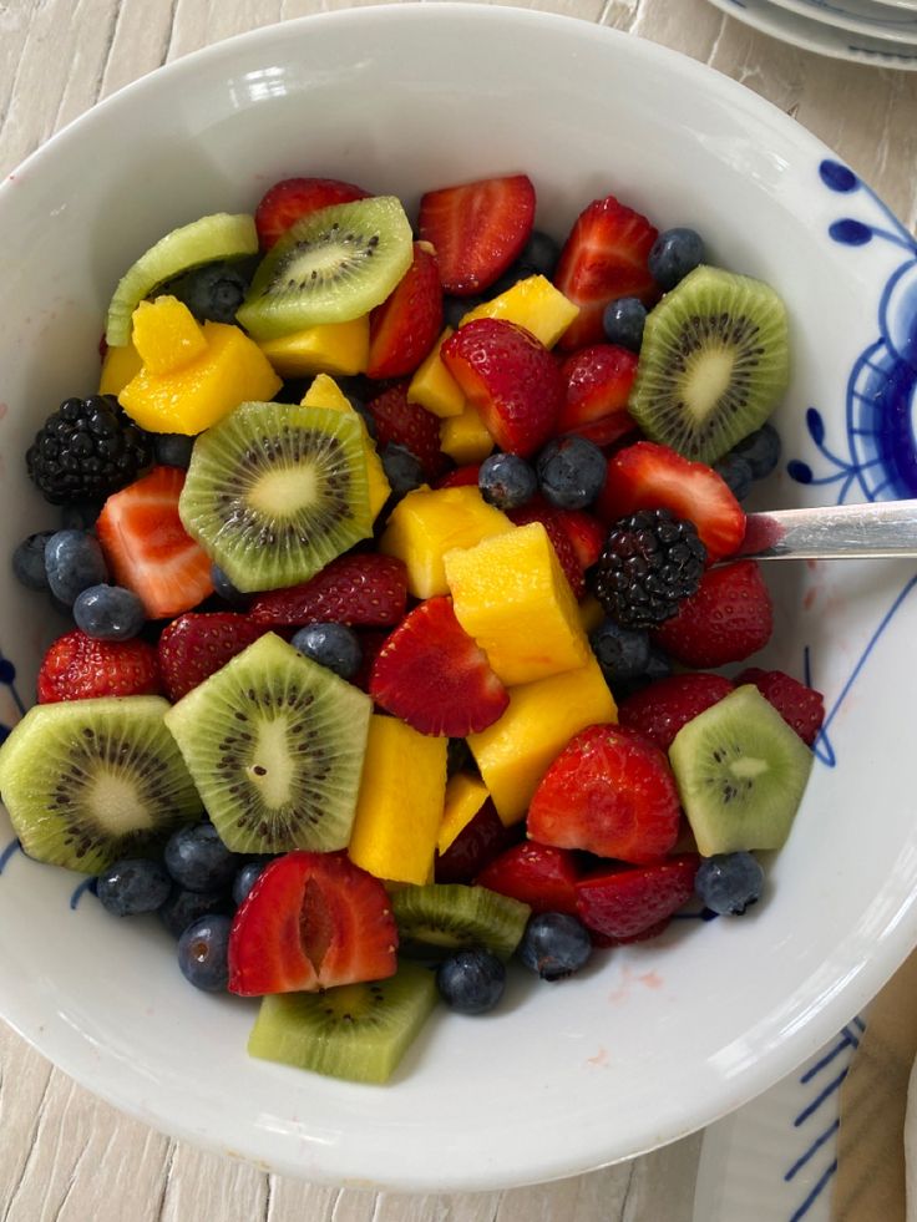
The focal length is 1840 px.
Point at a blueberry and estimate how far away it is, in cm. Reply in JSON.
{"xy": [199, 858], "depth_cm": 37.4}
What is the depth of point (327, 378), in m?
0.390
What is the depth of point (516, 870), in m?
0.379
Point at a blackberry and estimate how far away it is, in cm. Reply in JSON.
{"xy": [87, 451], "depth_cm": 38.0}
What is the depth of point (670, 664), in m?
0.399
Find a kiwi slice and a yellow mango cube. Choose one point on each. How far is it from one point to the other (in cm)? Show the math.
Kiwi slice: pixel (275, 750), depth ≈ 37.4 cm
Yellow mango cube: pixel (538, 734), depth ≈ 37.6 cm
Difference across the image ≈ 5.4 cm
Depth difference = 37.6 - 37.4 = 0.2 cm
Distance = sqrt(difference across the image^2 + depth difference^2) = sqrt(5.4^2 + 0.2^2) = 5.4 cm
